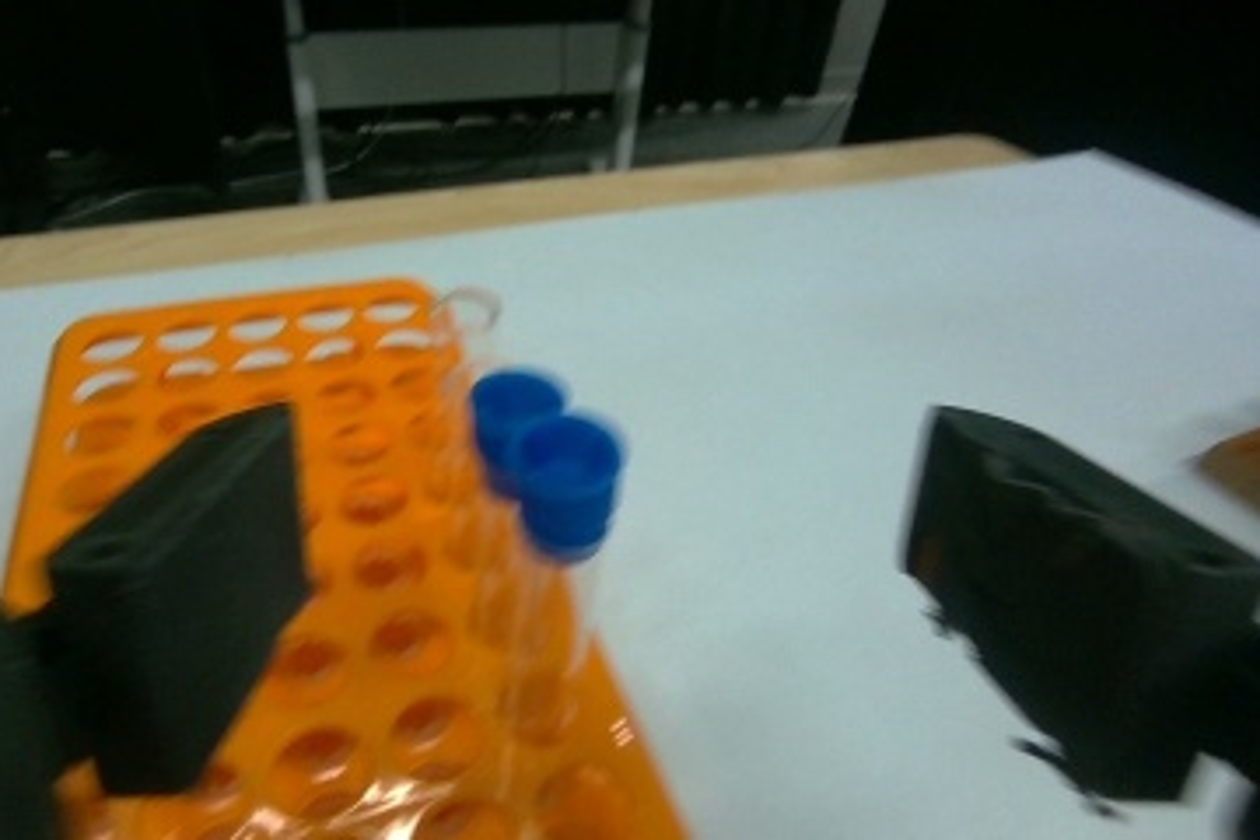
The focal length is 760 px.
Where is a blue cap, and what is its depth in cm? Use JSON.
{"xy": [565, 460], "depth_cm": 11.0}
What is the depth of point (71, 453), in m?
0.205
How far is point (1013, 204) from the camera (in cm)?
50.0
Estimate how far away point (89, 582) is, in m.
0.060
